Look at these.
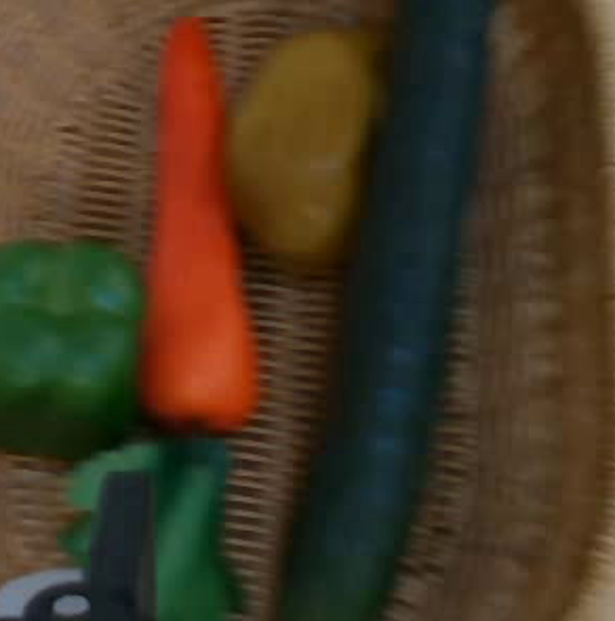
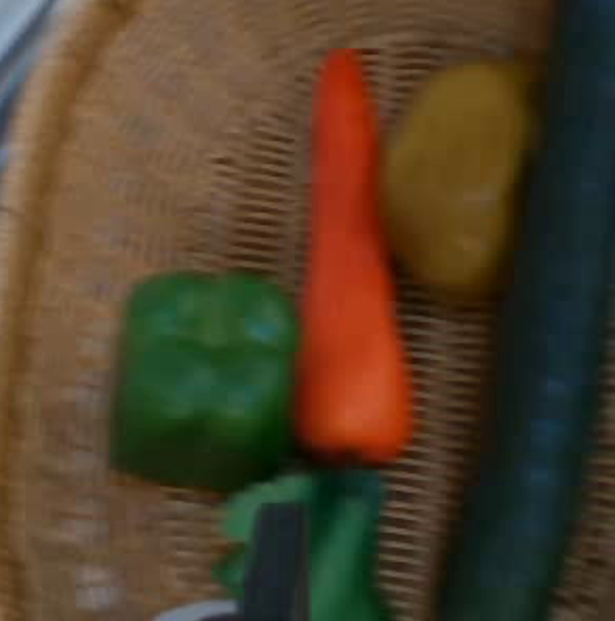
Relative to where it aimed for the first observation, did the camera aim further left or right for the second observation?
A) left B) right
A) left
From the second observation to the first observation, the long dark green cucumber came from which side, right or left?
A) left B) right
B) right
